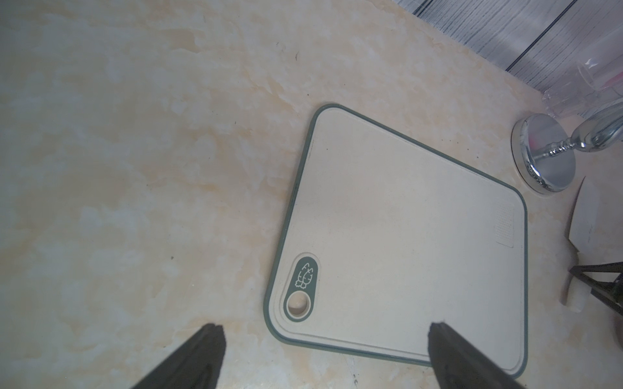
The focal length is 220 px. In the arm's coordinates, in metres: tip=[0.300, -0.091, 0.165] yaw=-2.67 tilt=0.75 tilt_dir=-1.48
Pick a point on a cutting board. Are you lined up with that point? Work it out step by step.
Cutting board: at (403, 243)
Where the gripper would land if it went straight down: (267, 277)
Gap right in the picture ≈ 0.178 m
Gap up in the picture ≈ 0.035 m
Picture right, in the arm's axes = (cos(yaw), sin(yaw)) = (cos(-2.67), sin(-2.67)) = (-0.891, -0.454)
Picture up, in the arm's axes = (-sin(yaw), cos(yaw)) = (0.454, -0.891)
Move = gap right × picture right + gap up × picture up = 0.178 × (-0.891, -0.454) + 0.035 × (0.454, -0.891) = (-0.143, -0.112) m
Target = tip + move = (0.300, -0.091) + (-0.143, -0.112) = (0.157, -0.203) m
Distance to move = √((-0.143)² + (-0.112)²) = 0.182 m
Lined up (within 0.02 m)? 0.182 ≥ 0.02, so no
